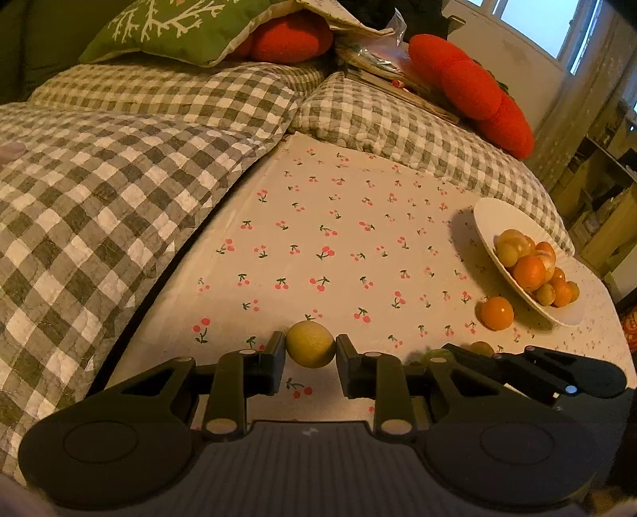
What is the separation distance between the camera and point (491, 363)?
0.523ft

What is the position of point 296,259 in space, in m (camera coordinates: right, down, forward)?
(-0.010, -0.011, 0.246)

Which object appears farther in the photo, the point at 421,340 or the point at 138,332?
the point at 421,340

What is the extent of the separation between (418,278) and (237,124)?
0.844 ft

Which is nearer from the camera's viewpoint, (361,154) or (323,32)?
(361,154)

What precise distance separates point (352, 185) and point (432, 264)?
0.131 meters

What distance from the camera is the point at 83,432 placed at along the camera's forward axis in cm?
4.7

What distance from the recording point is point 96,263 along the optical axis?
148mm

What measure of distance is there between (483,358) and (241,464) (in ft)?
0.576

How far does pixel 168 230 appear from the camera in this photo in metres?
0.193

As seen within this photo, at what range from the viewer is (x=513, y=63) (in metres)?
1.365

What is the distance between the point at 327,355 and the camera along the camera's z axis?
0.145m

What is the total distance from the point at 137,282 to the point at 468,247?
34.6 cm

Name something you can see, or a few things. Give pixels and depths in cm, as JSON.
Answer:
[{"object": "cherry-print cloth", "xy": [319, 222], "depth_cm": 28.3}, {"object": "checked quilt", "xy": [100, 178], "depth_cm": 16.5}]

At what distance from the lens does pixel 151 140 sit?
0.212 meters

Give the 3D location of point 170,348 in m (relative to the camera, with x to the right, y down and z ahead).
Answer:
(-0.089, 0.048, 0.171)

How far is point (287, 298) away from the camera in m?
0.219

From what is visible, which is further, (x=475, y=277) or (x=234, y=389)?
(x=475, y=277)
